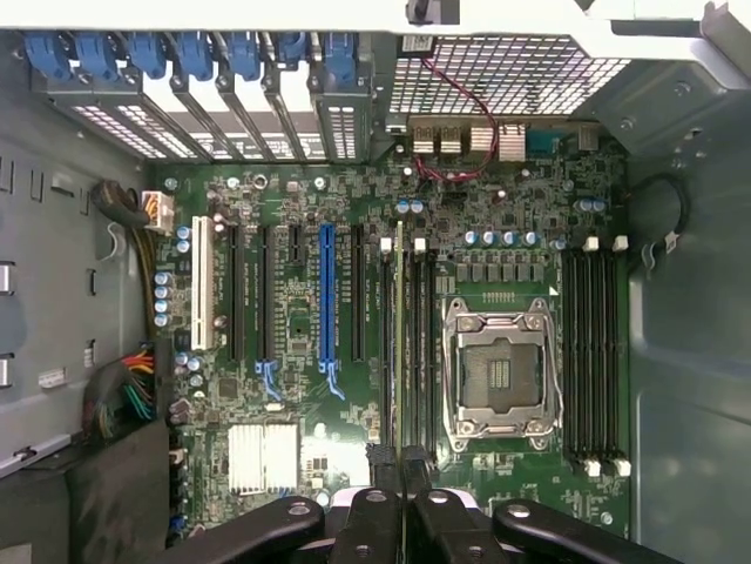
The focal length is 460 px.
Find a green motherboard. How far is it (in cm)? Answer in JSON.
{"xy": [283, 417], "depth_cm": 31.0}
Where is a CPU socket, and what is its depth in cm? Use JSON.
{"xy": [501, 393], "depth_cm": 31.2}
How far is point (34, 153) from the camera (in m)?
0.206
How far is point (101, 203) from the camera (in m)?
0.245
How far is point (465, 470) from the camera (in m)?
0.313
